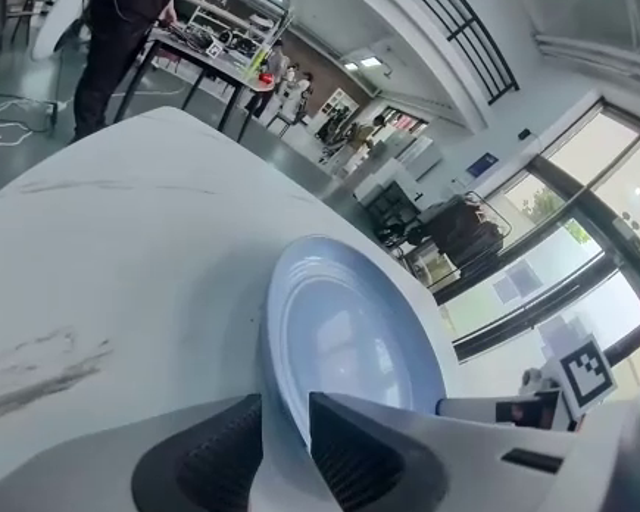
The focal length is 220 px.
does the spot at pixel [152, 230] sit further than 0.1 m away from the lens
Write 1 for yes and 0 for no. -> 1
Answer this for the image: the spot at pixel [431, 183] closer to the camera than the spot at pixel [314, 350]? Write 1 for yes and 0 for no. -> 0
Camera-to-spot at pixel [464, 261] range, in meters? -> Roughly 2.536 m
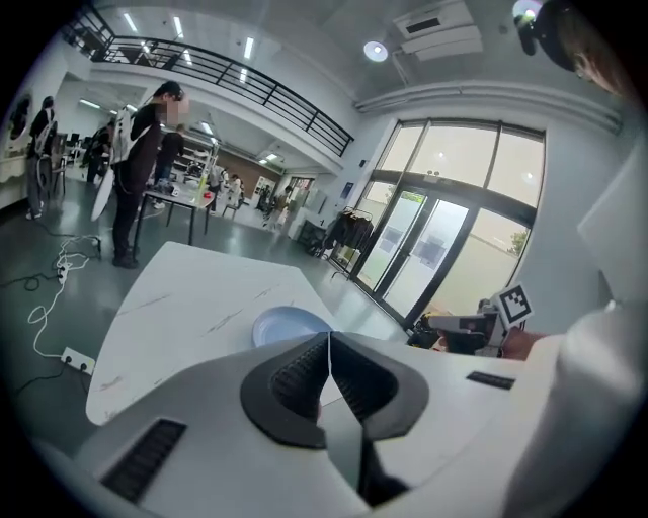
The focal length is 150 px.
does the spot at pixel [320, 184] sit further than 10 m away from the lens
Write 1 for yes and 0 for no. -> 0
Answer this for the image: the spot at pixel [414, 233] closer to the camera than the plate at [285, 325]? Write 1 for yes and 0 for no. -> 0
Camera-to-spot at pixel [213, 152] range, in meters? -> Roughly 2.703 m
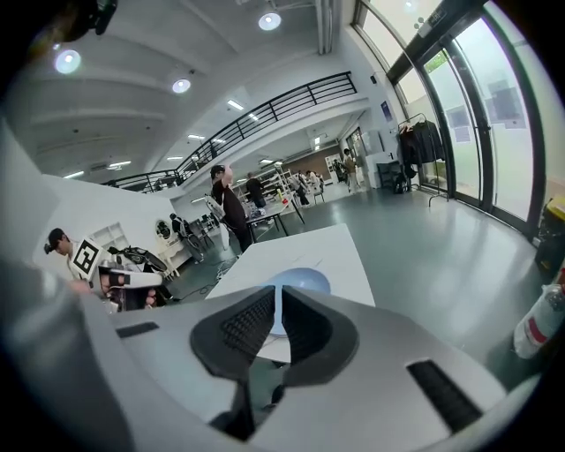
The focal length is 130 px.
does the spot at pixel [266, 118] sit further than 8 m away from the lens
Write 1 for yes and 0 for no. -> 0
Answer this for the image: the plate at [300, 280] closer to the camera than the spot at pixel [279, 174]? Write 1 for yes and 0 for no. -> 1
Camera-to-spot at pixel [315, 183] range, in meters? -> Roughly 4.957 m
